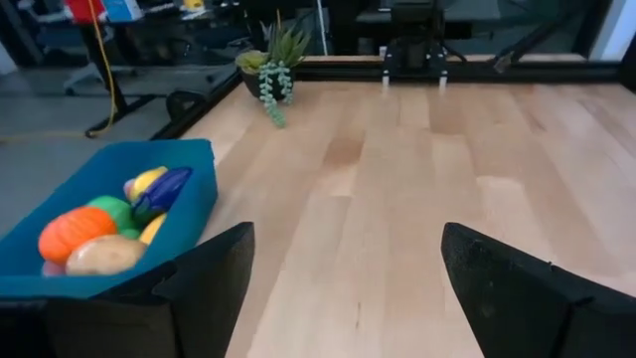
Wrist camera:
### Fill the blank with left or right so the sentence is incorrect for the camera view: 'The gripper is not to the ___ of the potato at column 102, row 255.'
right

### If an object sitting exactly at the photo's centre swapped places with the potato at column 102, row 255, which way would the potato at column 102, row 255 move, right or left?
right

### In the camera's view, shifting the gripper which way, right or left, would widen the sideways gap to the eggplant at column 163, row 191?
right

